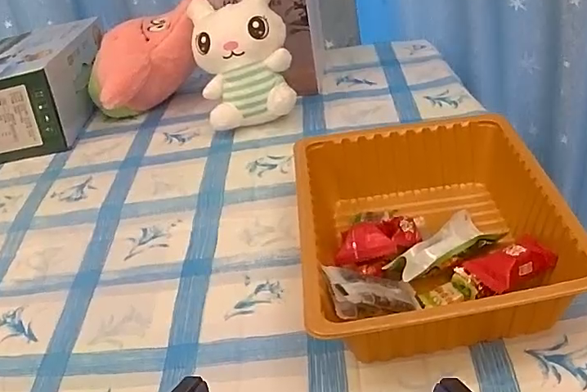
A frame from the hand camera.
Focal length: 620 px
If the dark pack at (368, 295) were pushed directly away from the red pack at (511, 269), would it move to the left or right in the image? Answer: left
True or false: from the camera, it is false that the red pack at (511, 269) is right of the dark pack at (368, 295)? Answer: false
